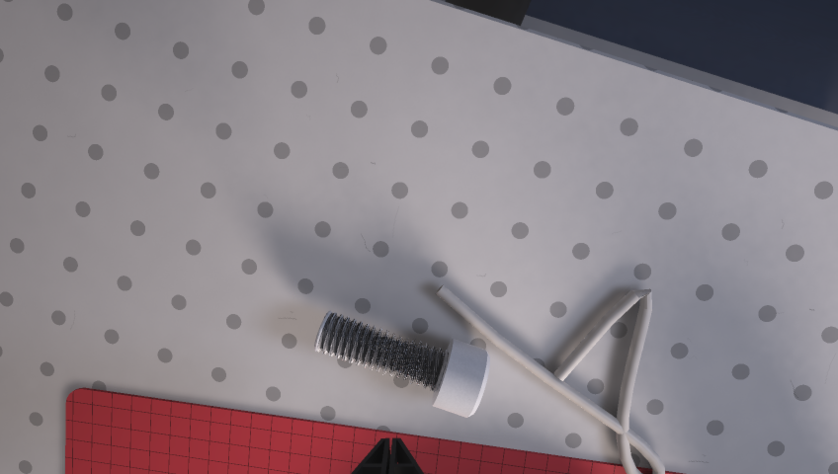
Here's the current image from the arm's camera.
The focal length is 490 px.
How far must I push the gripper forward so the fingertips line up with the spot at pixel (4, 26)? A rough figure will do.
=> roughly 4 inches
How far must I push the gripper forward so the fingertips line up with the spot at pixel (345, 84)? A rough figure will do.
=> roughly 3 inches
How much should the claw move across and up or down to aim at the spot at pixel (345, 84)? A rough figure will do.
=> left: 1 inch, then up: 5 inches
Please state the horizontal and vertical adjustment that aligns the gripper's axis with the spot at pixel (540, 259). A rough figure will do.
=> right: 3 inches, then up: 2 inches
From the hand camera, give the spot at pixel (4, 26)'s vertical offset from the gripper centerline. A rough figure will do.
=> up: 6 inches
